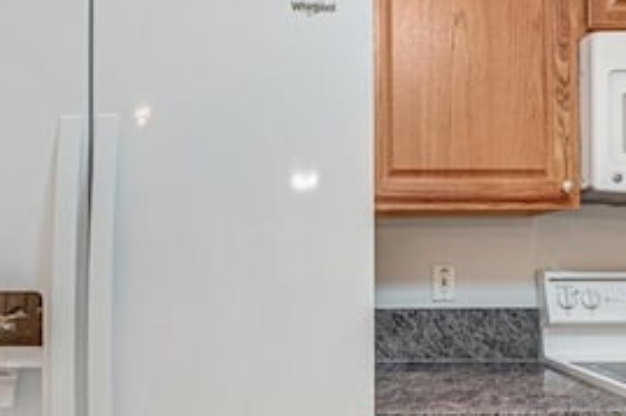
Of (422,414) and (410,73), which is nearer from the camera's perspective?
(422,414)

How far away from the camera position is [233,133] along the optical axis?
1.57 metres

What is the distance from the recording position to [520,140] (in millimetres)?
2167

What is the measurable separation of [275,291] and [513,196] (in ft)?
2.81

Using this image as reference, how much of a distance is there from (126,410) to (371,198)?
1.93ft

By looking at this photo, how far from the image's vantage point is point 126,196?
5.07 feet

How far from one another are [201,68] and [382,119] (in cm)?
70

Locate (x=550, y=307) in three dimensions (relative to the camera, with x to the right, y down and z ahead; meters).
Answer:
(0.66, 0.28, 2.41)

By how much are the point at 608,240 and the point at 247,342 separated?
138 cm

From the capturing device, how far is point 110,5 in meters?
1.56

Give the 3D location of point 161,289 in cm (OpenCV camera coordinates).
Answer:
(-28, 15, 154)

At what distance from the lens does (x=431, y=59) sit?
2166mm

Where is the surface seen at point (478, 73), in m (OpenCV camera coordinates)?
(0.41, -0.33, 2.17)

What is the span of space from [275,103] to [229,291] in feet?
1.16

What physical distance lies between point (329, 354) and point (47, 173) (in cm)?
60

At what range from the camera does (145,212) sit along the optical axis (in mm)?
1545

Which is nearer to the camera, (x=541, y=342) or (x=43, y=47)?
(x=43, y=47)

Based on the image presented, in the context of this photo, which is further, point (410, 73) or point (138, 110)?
point (410, 73)

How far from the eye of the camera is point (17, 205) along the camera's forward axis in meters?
1.53

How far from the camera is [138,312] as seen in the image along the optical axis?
1.53m

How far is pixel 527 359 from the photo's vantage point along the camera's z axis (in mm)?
2455
